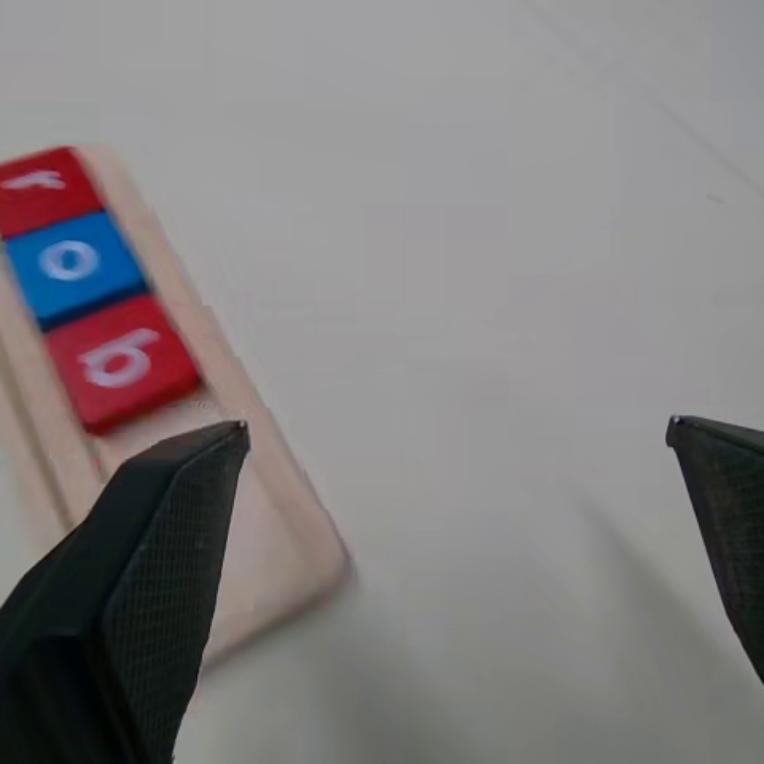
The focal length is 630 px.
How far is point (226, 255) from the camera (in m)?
0.204
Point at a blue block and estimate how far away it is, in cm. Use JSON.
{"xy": [75, 266], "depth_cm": 18.2}
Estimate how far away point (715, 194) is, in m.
0.257
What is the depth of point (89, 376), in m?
0.168
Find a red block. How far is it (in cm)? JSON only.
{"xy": [121, 358], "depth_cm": 17.2}
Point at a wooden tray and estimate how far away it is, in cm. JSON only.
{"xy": [287, 561], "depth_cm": 16.0}
